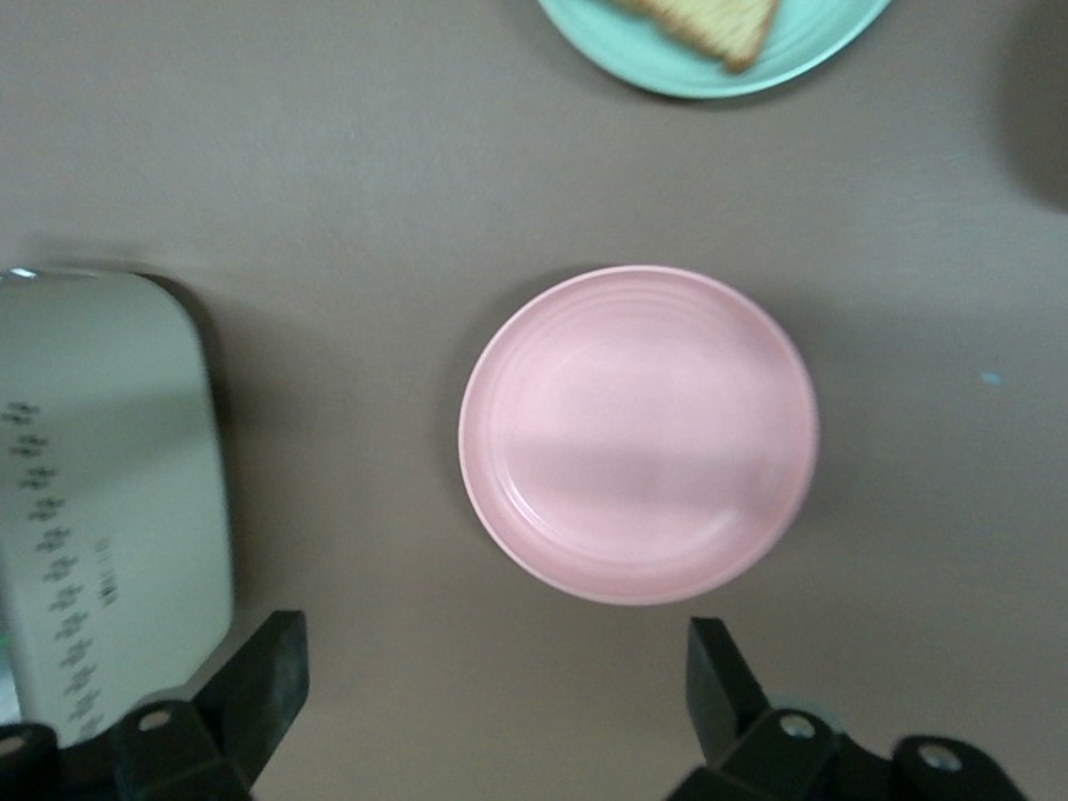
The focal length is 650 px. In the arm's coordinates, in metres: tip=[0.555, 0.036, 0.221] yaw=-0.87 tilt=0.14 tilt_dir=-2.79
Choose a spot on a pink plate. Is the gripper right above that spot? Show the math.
Pink plate: pixel (638, 434)
Where the gripper would land: (539, 430)
Gap right in the image ≈ 0.058 m
Gap up in the image ≈ -0.003 m
Image right, in the arm's axes = (cos(yaw), sin(yaw)) = (cos(-0.87), sin(-0.87)) = (0.645, -0.764)
Image up, in the arm's axes = (-sin(yaw), cos(yaw)) = (0.764, 0.645)
Move = gap right × image right + gap up × image up = 0.058 × (0.645, -0.764) + (-0.003) × (0.764, 0.645) = (0.035, -0.046) m
Goal = tip + move = (0.555, 0.036) + (0.035, -0.046) = (0.590, -0.010) m
Distance to move = √(0.035² + (-0.046)²) = 0.058 m
Lined up (within 0.02 m)? 0.058 ≥ 0.02, so no
